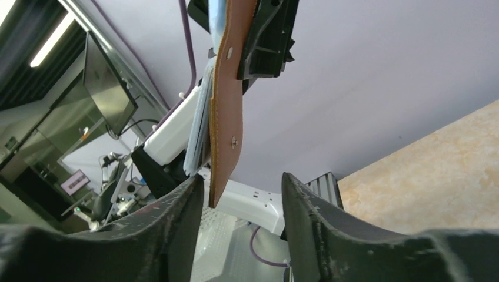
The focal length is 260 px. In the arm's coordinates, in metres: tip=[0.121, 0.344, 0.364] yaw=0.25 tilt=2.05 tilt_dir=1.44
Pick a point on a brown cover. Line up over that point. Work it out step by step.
Brown cover: at (226, 118)
Where the gripper would land: (242, 177)
Offset right in the picture ≈ 0.013 m, ignoring height (the point only appears left of the landing spot because of the viewpoint)
Offset up in the picture ≈ 0.005 m
Picture right, in the arm's axes = (cos(yaw), sin(yaw)) = (cos(0.25), sin(0.25)) = (0.969, 0.247)
Picture up, in the arm's axes = (-sin(yaw), cos(yaw)) = (-0.247, 0.969)
Move = offset right · picture right + offset up · picture up = 0.013 · (0.969, 0.247) + 0.005 · (-0.247, 0.969) = (0.011, 0.008) m
Goal = tip + move = (0.121, 0.344) + (0.011, 0.008) = (0.132, 0.352) m
Length of the move = √(0.011² + 0.008²) = 0.014 m
Already lined up (within 0.02 m)? 0.014 < 0.02, so yes
